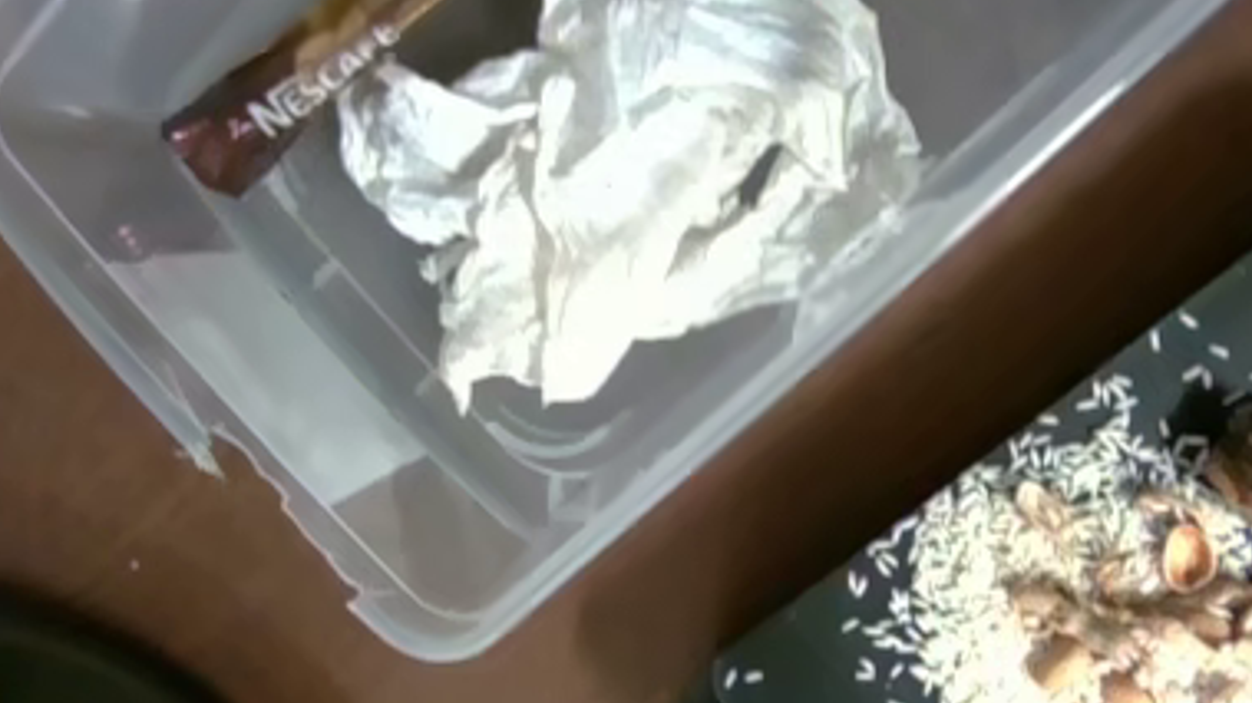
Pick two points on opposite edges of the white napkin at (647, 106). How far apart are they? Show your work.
True span ≈ 14.5 cm
Opposite edges: (398, 227), (859, 4)
Span in the image = sqrt((859 - 398)^2 + (227 - 4)^2) = 512 px
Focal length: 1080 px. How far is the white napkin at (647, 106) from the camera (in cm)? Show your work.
Distance = focal length * true span / span in the image = 1080 * 14.5 / 512 = 30.6 cm
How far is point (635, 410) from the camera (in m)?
0.336
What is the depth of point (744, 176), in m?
0.302
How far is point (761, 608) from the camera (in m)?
0.345
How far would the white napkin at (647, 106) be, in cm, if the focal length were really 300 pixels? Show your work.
Distance = focal length * true span / span in the image = 300 * 14.5 / 512 = 8.5 cm
